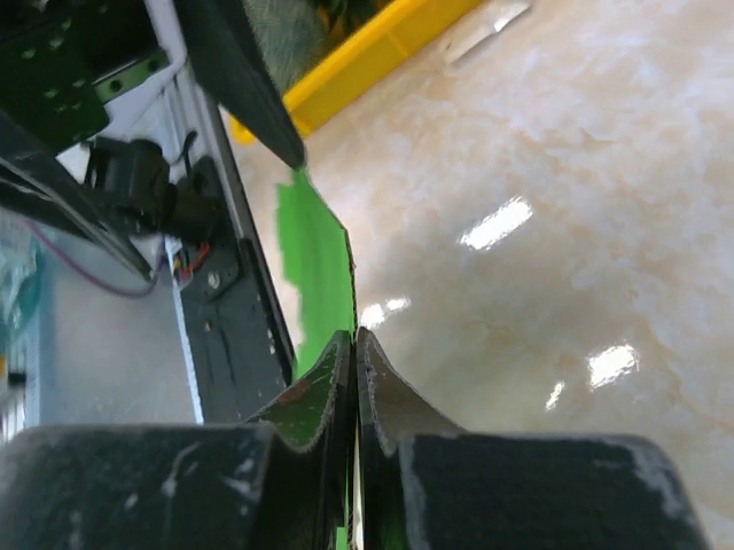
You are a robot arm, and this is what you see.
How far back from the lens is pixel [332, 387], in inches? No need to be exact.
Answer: about 4 in
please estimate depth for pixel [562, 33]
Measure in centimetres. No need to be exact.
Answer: about 35 cm
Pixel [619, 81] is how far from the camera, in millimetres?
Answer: about 315 mm
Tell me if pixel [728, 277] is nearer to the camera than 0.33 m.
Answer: yep
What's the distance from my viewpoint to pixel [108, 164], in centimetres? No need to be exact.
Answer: about 42 cm
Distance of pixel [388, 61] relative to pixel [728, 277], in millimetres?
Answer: about 325 mm
